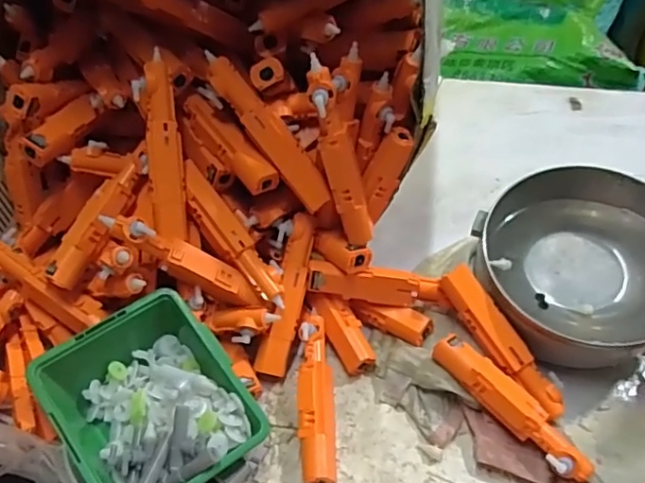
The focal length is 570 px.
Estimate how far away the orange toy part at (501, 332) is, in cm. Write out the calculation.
Edge pixels: (448, 272), (557, 418)
Physical span ≈ 12.8 cm
Span in pixels = √((557 − 448)² + (418 − 272)²) = 182 px
Distance from the camera = focal length × physical span ÷ span in pixels = 570 × 12.8 ÷ 182 = 40.1 cm
